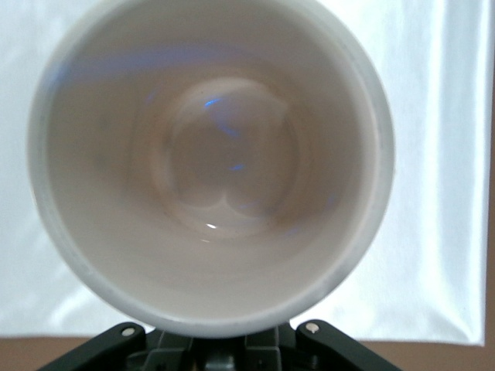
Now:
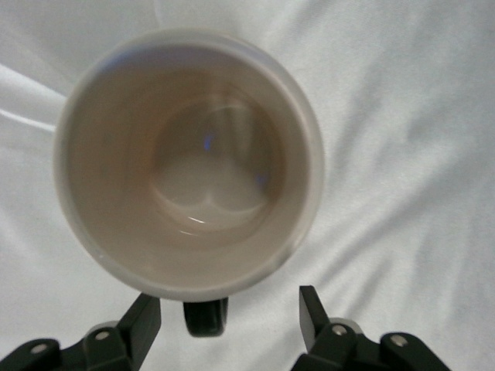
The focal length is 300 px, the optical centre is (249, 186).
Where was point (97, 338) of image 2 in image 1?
on the gripper
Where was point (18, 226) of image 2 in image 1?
out of view
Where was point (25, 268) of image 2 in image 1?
out of view
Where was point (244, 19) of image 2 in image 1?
out of view
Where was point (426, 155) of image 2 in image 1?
out of view
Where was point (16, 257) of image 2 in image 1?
out of view
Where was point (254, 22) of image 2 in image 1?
out of view
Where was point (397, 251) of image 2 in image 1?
out of view
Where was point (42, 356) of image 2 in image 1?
on the gripper
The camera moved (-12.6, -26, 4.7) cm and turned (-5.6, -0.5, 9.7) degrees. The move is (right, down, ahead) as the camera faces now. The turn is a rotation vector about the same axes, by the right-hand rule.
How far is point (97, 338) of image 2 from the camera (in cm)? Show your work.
Match in image 1: it moves with the camera, so can't triangulate
Depth ≈ 10.7 cm
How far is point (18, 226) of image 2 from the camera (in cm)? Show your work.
Match in image 1: out of view, so can't triangulate
Depth ≈ 18.4 cm
